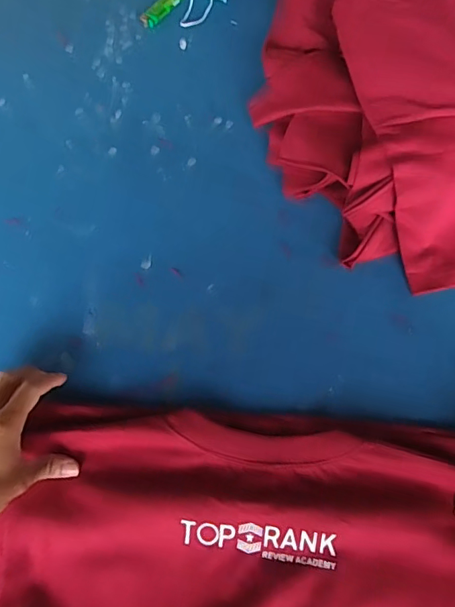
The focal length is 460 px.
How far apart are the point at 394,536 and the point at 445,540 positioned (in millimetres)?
43

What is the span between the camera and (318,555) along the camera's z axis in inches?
16.06

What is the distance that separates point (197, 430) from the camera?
0.444 m

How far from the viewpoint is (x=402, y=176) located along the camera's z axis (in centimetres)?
47.3

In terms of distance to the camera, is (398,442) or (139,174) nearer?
(398,442)

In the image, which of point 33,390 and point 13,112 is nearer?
point 33,390

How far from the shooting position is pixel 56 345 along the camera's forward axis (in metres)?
0.491

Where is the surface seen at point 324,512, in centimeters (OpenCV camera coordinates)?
(8.4, 18.0, 41.3)

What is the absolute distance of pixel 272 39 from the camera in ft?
1.900

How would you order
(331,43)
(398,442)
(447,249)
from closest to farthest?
(398,442)
(447,249)
(331,43)

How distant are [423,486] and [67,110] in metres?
0.595

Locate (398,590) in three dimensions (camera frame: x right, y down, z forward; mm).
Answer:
(142, 237, 396)

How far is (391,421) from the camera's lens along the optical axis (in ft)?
1.489

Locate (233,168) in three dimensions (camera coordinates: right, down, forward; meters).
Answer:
(0.008, -0.164, 0.555)

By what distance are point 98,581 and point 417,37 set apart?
24.40 inches

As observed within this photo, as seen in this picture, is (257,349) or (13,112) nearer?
(257,349)

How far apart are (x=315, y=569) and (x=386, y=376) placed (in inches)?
7.17

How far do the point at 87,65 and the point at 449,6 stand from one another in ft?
1.537

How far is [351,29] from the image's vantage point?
513 mm

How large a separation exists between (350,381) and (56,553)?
1.005ft

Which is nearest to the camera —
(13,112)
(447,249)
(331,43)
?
(447,249)

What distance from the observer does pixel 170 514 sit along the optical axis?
420 millimetres

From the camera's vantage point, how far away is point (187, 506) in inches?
16.54
